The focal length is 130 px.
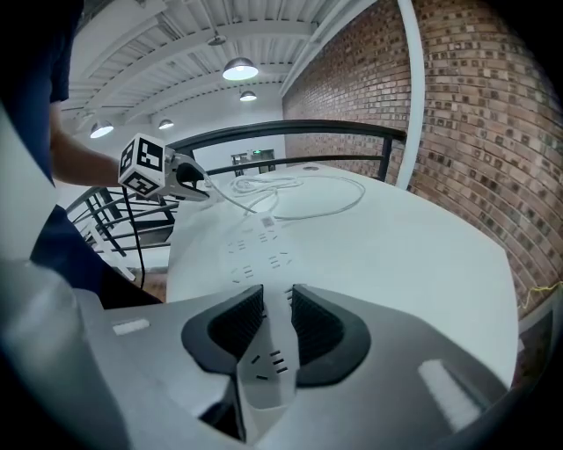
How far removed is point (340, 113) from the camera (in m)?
1.336

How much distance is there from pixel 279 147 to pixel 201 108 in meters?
3.205

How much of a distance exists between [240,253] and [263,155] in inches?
220.68

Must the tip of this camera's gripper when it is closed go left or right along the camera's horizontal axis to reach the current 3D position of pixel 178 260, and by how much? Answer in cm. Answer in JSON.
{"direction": "left", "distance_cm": 15.4}

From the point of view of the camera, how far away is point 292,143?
3.774 m

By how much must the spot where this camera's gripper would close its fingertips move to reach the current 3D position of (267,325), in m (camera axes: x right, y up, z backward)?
(-0.005, -0.045, 0.003)

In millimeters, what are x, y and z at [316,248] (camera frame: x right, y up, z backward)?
(50, -40, -182)

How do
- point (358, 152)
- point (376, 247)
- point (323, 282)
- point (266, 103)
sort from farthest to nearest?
point (266, 103), point (358, 152), point (376, 247), point (323, 282)

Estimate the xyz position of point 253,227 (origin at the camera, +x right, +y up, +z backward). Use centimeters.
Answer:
(-4.8, -1.3, -23.1)

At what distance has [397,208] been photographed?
0.237 m

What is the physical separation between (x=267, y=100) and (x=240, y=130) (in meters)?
4.848

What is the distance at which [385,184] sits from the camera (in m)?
0.345

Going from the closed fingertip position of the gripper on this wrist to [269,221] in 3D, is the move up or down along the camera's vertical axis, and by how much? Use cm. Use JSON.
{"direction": "up", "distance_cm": 5.1}

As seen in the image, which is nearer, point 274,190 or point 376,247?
point 376,247

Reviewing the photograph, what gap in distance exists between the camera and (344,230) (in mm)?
204

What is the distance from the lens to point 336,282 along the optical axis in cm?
13.6

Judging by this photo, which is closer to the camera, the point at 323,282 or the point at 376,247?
the point at 323,282

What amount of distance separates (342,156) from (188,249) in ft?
3.037

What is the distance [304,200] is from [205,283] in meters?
0.246

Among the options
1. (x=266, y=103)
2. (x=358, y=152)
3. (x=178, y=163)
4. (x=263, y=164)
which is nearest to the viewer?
(x=178, y=163)

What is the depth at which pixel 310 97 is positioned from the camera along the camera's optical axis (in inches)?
76.91

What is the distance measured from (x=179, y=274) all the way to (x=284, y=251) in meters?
0.154

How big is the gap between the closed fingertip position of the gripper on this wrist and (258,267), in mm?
58

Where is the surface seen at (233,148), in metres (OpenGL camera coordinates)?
(-1.755, 2.648, -4.457)

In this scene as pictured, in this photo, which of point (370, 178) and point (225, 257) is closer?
point (225, 257)

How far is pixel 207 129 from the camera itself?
381.8cm

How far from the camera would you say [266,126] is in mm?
613
